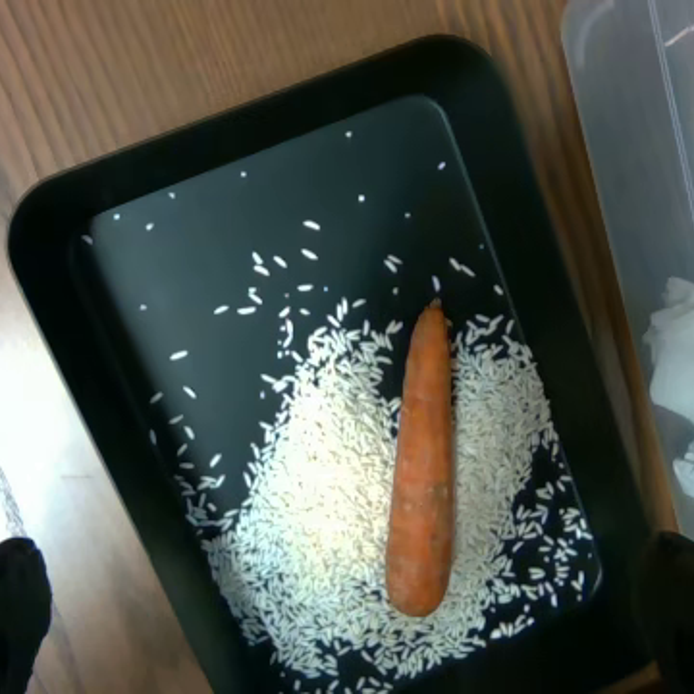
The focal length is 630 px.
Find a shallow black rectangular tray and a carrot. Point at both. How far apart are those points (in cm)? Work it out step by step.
Shallow black rectangular tray: at (419, 89), depth ≈ 25.8 cm
Carrot: at (423, 484), depth ≈ 25.6 cm
Gap across the image ≈ 16.2 cm
Depth gap = 25.8 - 25.6 = 0.2 cm
Straight-line distance = √(gap across the image² + depth gap²) = √(16.2² + 0.2²) = 16.2 cm
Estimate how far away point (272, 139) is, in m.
0.250
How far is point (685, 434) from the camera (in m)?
0.281
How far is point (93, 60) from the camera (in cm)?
24.5
